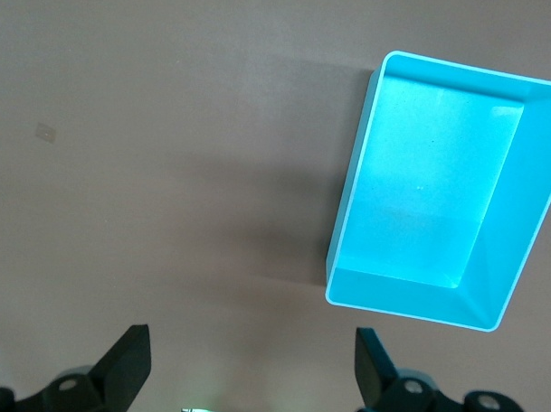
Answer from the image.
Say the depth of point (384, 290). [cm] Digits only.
52.0
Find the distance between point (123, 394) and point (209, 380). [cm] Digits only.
56.5
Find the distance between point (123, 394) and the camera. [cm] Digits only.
12.4
